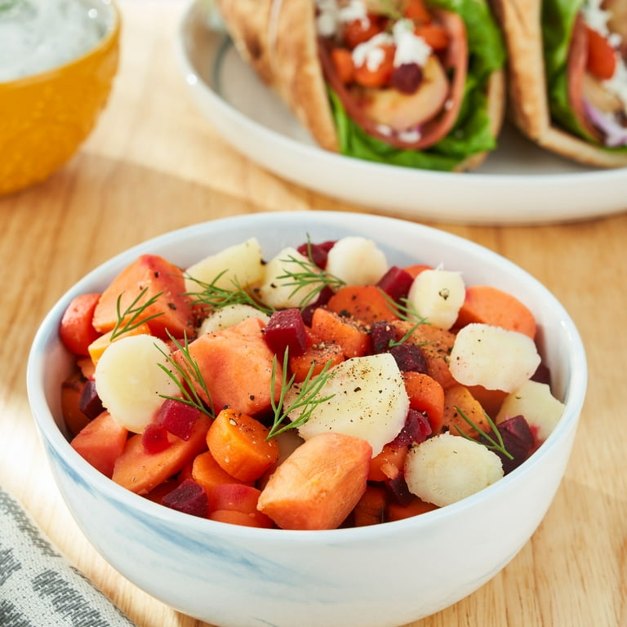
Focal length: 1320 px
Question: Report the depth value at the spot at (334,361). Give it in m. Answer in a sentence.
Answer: Measured from the camera, the spot at (334,361) is 0.376 metres away.

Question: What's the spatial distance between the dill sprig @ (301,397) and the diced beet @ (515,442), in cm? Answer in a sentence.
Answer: The distance of the dill sprig @ (301,397) from the diced beet @ (515,442) is about 6.1 centimetres.

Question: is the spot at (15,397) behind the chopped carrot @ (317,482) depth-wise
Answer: yes

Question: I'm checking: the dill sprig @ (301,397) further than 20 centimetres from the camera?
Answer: yes

